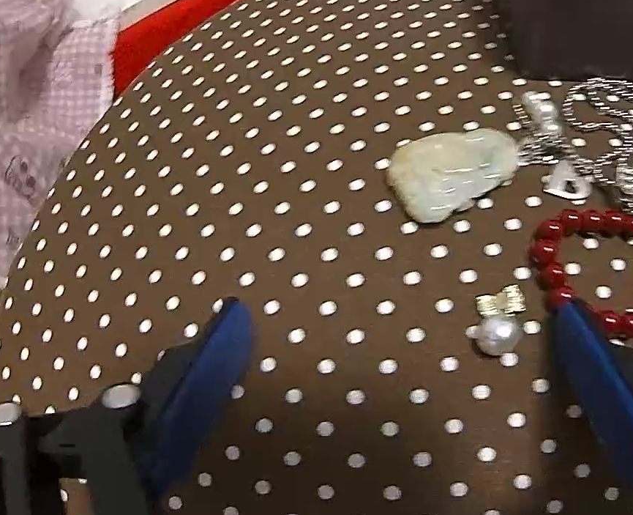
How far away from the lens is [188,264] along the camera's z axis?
0.467ft

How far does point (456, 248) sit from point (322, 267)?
40 mm

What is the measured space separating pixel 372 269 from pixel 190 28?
41.27 inches

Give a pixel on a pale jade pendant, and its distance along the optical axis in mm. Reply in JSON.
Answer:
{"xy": [450, 171], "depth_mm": 131}

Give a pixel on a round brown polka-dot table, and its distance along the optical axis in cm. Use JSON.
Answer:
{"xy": [272, 171], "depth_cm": 15.5}

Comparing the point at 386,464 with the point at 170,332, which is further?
the point at 170,332

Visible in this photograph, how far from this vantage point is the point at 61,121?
32.21 inches

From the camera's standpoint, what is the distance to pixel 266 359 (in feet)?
0.406

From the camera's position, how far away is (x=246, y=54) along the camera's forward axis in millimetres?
192

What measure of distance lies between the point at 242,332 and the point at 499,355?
0.068m

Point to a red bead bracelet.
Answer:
(615, 272)

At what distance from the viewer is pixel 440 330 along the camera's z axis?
120 mm

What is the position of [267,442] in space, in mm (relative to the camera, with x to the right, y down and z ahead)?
(-15, 49, 113)

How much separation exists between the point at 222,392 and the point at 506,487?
0.072m

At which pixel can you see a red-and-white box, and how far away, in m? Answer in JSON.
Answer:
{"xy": [177, 2], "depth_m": 0.922}

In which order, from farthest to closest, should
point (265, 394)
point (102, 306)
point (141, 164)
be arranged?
point (141, 164), point (102, 306), point (265, 394)

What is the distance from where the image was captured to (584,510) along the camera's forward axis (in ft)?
0.287

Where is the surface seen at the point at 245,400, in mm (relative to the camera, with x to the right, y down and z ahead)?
(-21, 39, 119)

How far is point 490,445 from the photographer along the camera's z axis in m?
0.102

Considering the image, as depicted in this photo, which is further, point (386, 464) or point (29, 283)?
point (29, 283)

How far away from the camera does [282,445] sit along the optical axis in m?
0.112
